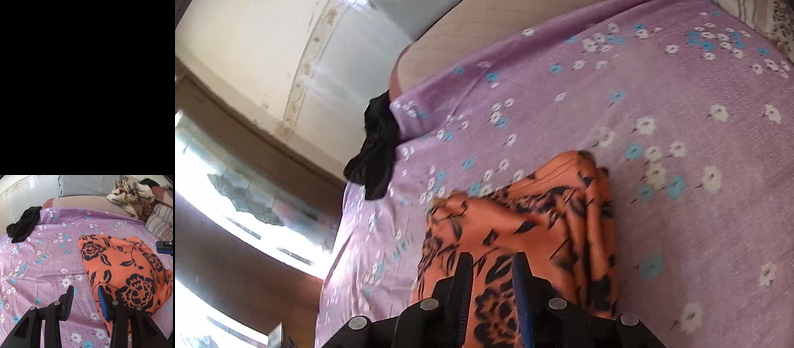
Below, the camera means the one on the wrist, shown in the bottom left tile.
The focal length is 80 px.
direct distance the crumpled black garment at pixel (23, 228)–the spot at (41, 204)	0.398 meters
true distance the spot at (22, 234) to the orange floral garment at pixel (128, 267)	0.544 meters
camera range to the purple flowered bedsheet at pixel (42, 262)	0.237 meters
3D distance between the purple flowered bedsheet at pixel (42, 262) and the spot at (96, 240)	0.180 meters
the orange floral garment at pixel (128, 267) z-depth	0.146 meters
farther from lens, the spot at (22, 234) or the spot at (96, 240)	The spot at (22, 234)
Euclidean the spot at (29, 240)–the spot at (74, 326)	0.425 meters
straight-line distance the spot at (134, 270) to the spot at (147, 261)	0.050 meters
